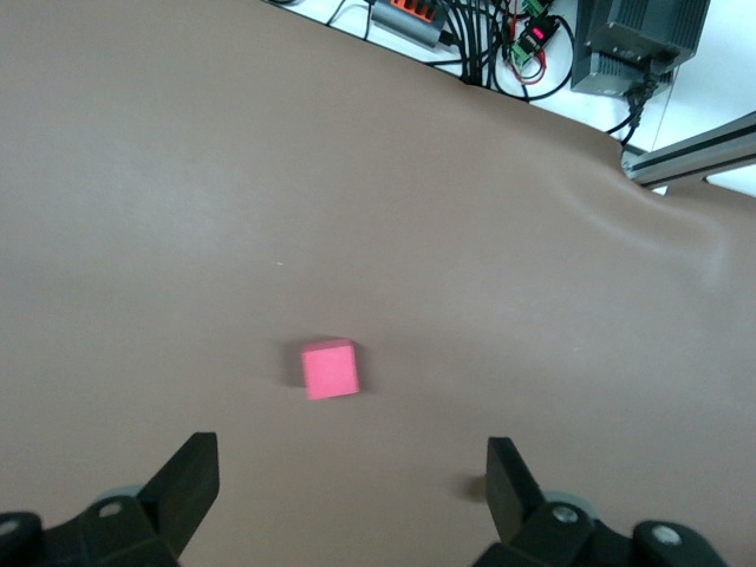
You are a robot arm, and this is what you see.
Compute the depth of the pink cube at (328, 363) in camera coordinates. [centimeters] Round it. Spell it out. fifty-five centimetres
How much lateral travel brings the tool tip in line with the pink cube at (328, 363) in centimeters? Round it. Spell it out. left: five centimetres
